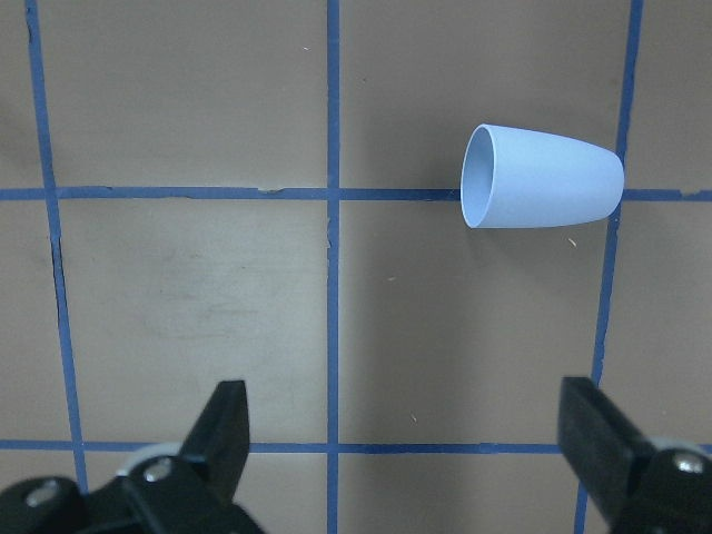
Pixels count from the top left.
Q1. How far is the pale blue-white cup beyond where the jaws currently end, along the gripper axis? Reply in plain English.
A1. Something like 8.7in.

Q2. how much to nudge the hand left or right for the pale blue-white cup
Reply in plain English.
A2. About 3.8in right, I think.

